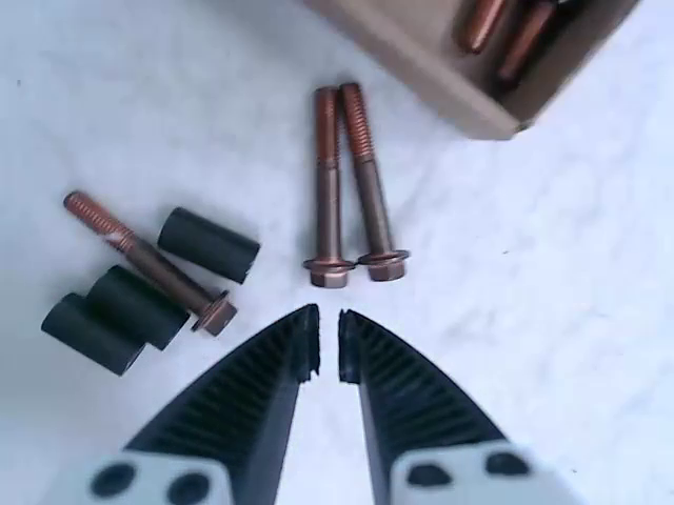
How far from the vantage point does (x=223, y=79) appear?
176mm

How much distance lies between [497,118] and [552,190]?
0.065 metres

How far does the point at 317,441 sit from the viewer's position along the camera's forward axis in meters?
0.203

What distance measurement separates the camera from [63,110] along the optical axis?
172 millimetres

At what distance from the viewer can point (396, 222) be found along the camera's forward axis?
19.1cm

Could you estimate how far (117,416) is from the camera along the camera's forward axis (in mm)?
192

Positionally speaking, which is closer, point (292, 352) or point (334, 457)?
point (292, 352)

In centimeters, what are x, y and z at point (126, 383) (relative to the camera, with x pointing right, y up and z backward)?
(-8.8, -5.2, -19.0)

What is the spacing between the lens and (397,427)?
0.291 feet

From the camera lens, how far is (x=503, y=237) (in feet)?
0.646

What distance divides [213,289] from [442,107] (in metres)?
0.111

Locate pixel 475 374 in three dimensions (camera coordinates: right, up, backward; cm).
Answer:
(5.5, -5.2, -20.6)

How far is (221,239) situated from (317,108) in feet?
0.194

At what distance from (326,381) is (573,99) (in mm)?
152

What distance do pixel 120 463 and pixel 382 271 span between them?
11.8 centimetres

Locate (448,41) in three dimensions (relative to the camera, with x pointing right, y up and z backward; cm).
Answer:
(3.8, 8.0, -18.1)

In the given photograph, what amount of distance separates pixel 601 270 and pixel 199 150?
0.567ft

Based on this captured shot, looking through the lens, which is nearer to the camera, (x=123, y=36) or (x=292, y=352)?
(x=292, y=352)

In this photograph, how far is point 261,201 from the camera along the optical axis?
184mm

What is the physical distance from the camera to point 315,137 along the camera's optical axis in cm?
18.1

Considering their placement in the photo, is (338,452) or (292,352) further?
(338,452)
